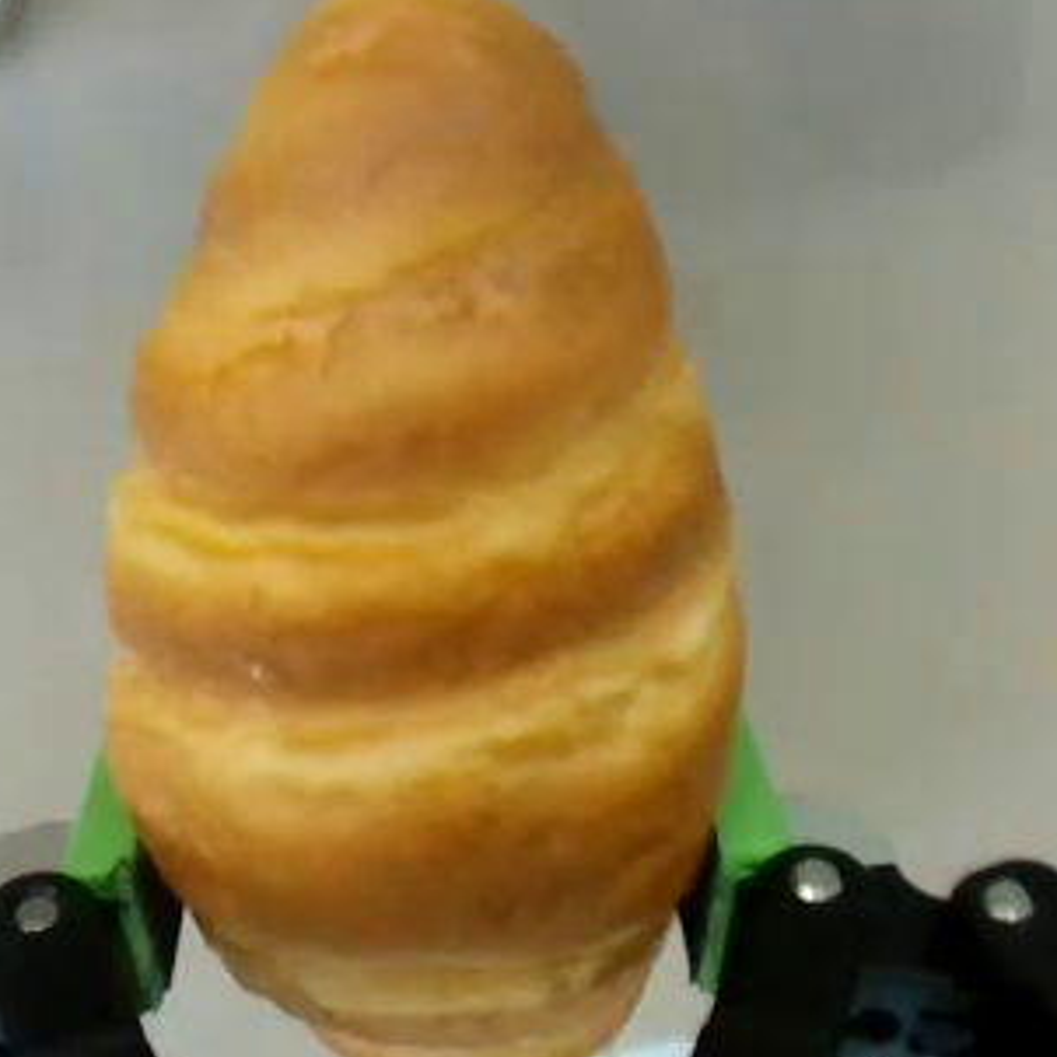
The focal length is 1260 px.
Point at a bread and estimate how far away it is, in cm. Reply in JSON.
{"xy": [418, 575], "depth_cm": 10.3}
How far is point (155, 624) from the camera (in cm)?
11.2
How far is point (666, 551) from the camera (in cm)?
10.9
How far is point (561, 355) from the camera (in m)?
0.10
